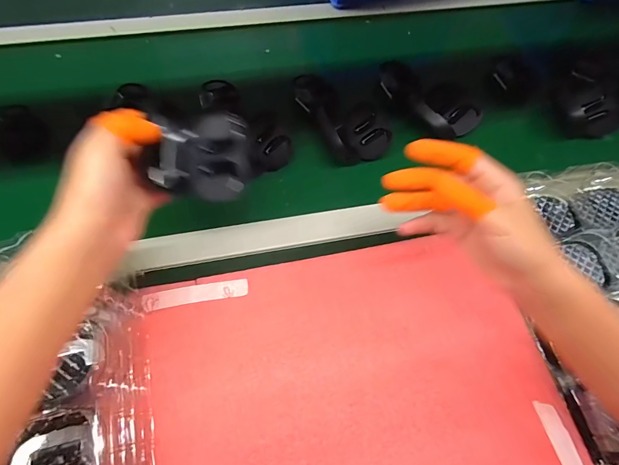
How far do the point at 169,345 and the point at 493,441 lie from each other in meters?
0.341

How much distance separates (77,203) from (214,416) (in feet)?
0.773

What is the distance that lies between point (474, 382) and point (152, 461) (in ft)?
1.060

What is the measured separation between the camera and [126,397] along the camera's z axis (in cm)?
30.8

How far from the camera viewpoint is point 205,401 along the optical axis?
0.358 metres

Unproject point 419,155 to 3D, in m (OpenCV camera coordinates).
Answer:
(0.094, -0.066, 0.307)

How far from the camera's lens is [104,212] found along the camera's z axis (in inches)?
10.12

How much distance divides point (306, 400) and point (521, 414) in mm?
216

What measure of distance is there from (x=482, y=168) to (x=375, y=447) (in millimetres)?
273

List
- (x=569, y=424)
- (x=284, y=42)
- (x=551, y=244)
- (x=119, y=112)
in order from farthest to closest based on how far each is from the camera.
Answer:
(x=284, y=42)
(x=569, y=424)
(x=119, y=112)
(x=551, y=244)

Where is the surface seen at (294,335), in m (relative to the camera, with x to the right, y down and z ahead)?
(-0.016, 0.111, 0.386)

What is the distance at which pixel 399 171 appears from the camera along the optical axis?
0.313 m

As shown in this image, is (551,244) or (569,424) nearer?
(551,244)

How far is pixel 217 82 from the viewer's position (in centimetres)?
54.7

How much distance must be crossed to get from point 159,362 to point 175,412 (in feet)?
0.169

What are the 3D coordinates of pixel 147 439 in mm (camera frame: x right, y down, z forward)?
(-149, 191, 331)

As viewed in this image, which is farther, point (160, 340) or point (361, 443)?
point (160, 340)

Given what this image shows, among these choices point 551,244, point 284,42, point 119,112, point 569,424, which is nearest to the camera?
point 551,244

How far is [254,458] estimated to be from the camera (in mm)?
334

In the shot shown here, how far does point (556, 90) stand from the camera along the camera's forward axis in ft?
1.827

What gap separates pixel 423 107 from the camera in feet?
1.665

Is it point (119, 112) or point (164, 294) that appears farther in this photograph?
point (164, 294)

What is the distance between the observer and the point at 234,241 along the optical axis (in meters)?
0.426
